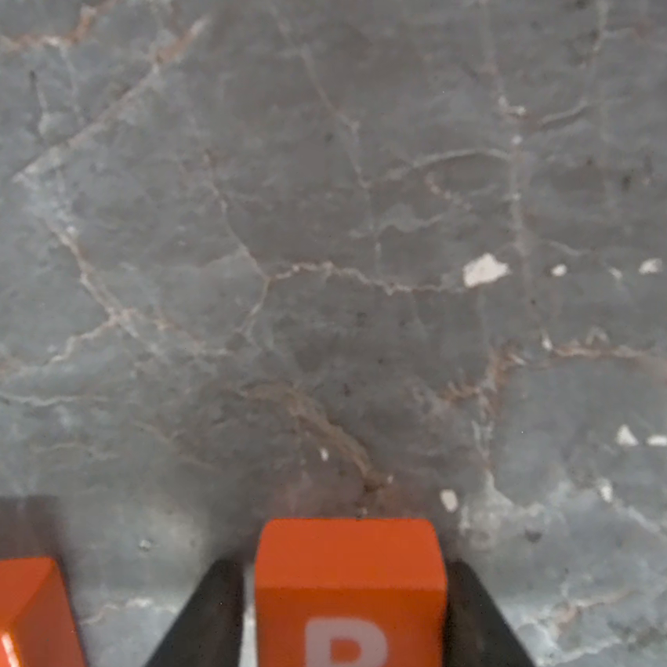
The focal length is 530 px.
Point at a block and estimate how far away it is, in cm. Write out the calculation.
Location: (351, 579)
Endpoints: (256, 634), (440, 634)
Apparent size = 440 - 256 = 184 px
Real size ~ 2.8 cm
Depth = focal length * real size / apparent size = 530 * 2.8 / 184 = 8.1 cm
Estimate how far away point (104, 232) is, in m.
0.080
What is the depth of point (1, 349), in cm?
8.4
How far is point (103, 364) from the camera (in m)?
0.085
